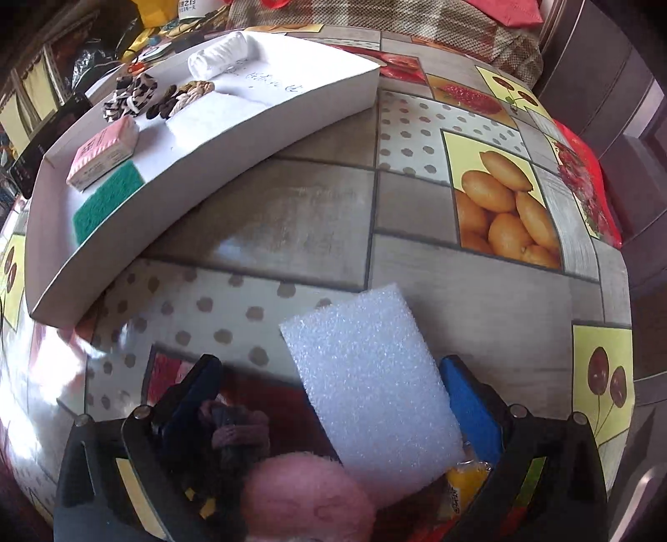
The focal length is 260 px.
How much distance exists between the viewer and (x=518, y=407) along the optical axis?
6.4 centimetres

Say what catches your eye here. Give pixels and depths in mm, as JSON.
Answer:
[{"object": "tray", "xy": [259, 125], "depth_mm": 123}, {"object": "foam block", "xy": [367, 388], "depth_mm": 94}]

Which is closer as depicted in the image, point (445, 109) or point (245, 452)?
point (245, 452)

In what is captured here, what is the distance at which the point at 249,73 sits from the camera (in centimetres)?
20.5

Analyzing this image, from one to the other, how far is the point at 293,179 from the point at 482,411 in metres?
0.156

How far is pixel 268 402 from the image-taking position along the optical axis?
10.7 centimetres

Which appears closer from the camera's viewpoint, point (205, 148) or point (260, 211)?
point (205, 148)

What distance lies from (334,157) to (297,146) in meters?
0.028

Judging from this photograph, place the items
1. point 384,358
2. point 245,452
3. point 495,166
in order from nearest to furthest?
point 245,452, point 384,358, point 495,166

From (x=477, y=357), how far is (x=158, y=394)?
6.67 inches

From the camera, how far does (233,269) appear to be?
12.9 cm

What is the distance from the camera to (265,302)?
0.123 metres

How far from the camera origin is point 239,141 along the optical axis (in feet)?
0.404

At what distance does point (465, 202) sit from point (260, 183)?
13.6cm

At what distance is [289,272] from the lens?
129mm

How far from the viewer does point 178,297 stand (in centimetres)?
12.2

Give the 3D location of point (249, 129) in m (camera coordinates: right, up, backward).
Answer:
(-0.045, 0.086, -0.120)

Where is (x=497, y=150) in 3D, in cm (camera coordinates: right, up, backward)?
(15.1, 12.0, -17.5)
